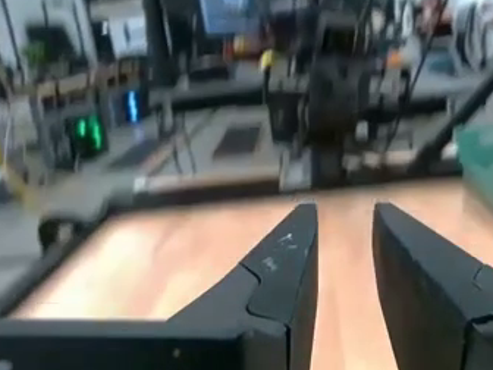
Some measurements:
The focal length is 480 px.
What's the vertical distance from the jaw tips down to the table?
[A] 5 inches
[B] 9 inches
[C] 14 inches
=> B
